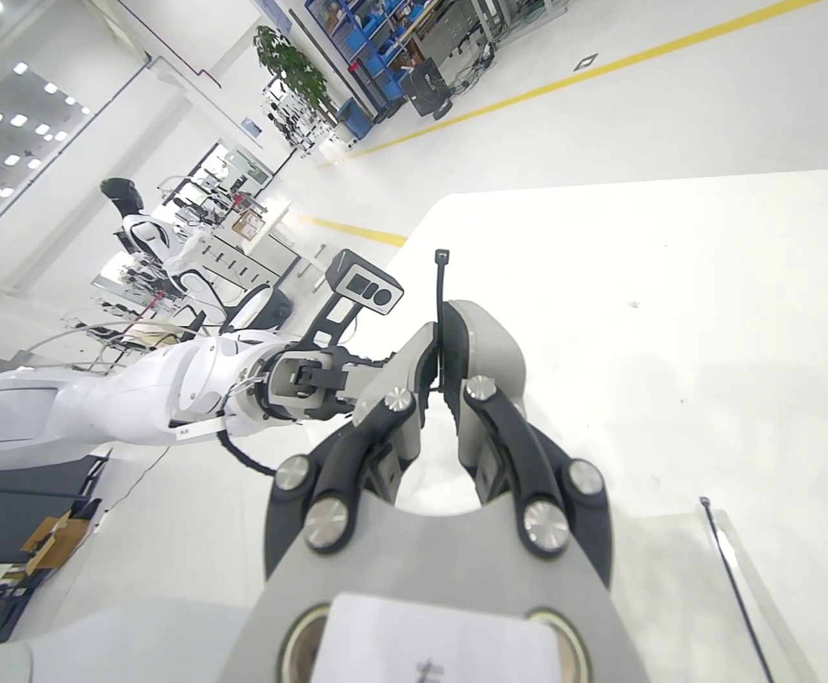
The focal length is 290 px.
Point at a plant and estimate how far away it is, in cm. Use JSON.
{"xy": [280, 57], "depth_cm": 399.1}
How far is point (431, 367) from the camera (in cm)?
10.9
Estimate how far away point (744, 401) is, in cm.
22.1
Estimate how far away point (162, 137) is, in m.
4.77
